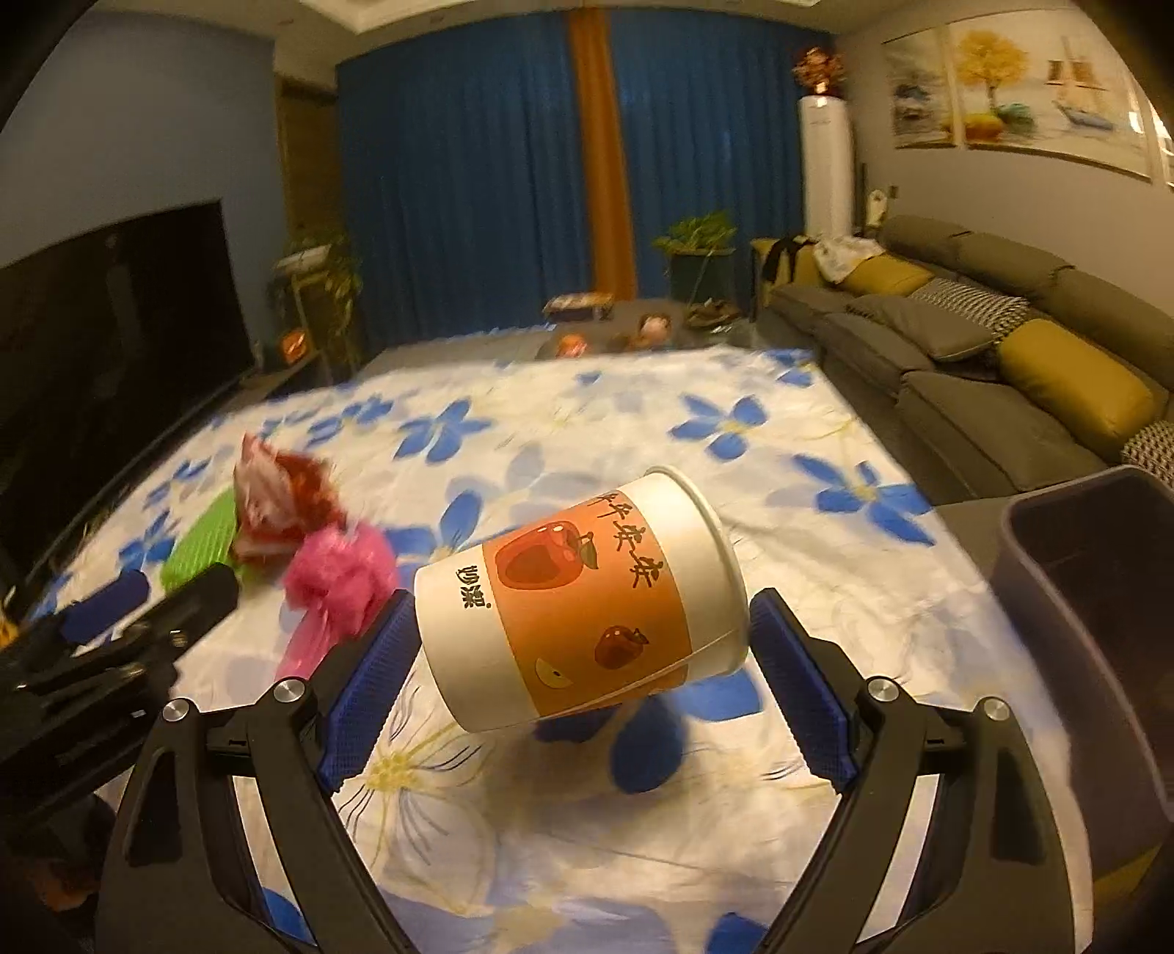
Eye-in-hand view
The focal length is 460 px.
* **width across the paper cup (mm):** 52
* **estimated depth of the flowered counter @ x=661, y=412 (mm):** 363
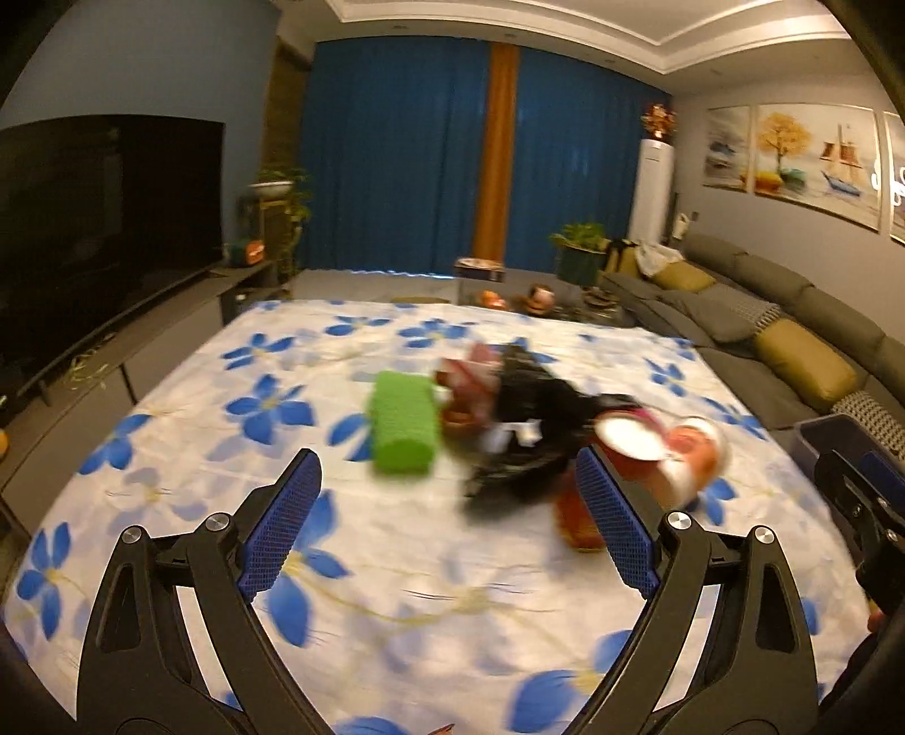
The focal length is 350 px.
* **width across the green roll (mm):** 58
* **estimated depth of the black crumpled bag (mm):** 251
